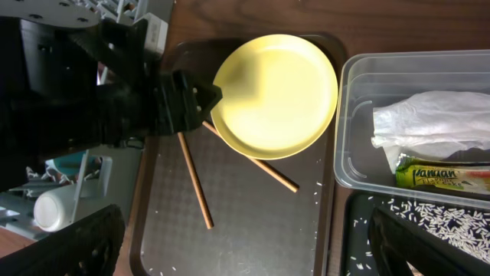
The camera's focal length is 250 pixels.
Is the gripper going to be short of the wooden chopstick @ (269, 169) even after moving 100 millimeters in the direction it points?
Yes.
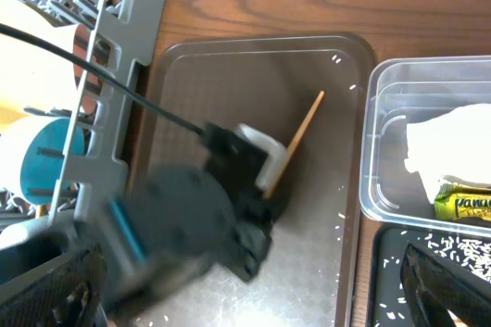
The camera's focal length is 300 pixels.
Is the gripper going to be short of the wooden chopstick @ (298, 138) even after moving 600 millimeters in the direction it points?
No.
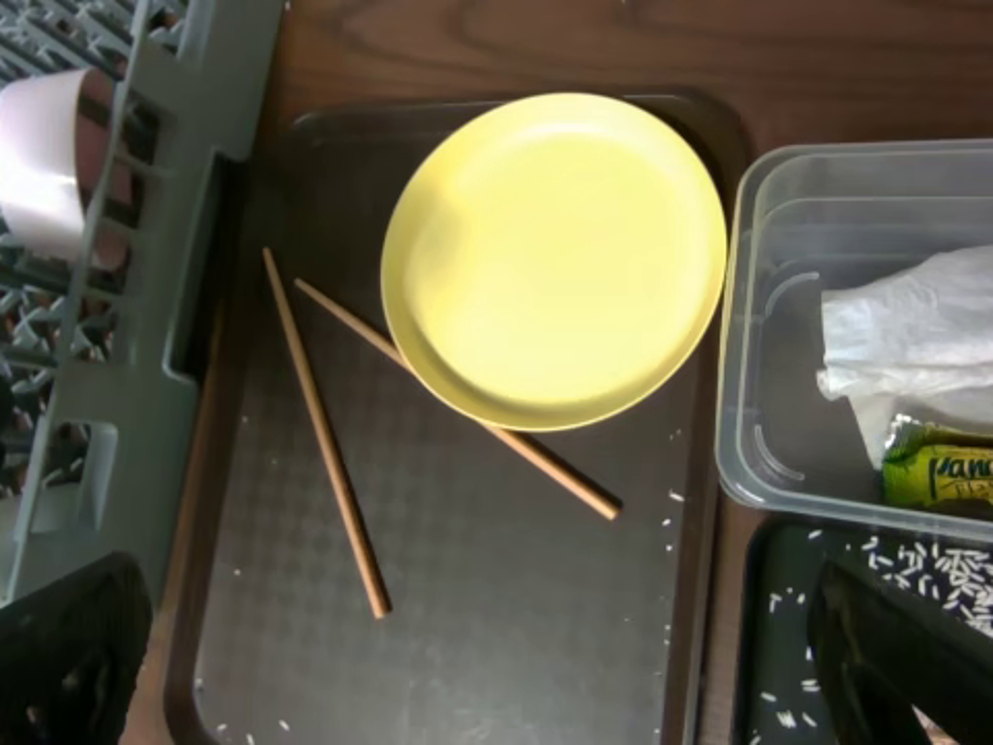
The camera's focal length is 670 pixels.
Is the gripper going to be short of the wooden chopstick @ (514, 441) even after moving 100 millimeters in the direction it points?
Yes.
